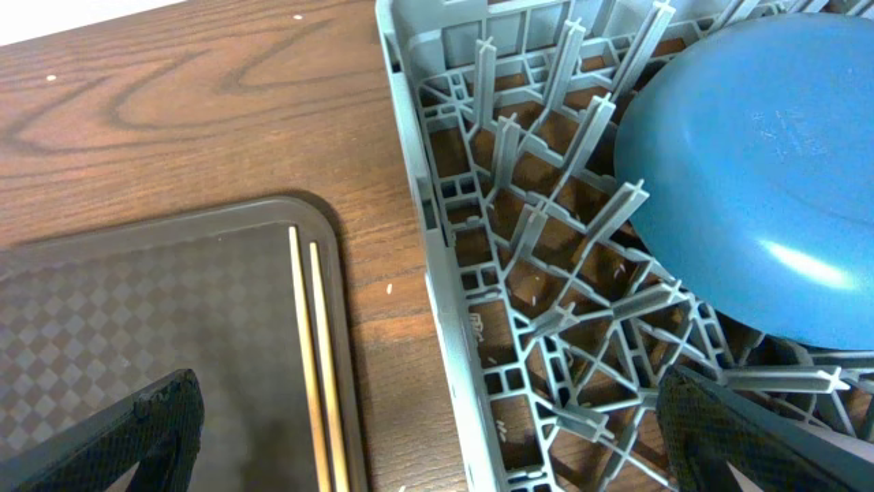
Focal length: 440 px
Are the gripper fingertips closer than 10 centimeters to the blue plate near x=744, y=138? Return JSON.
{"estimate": false}
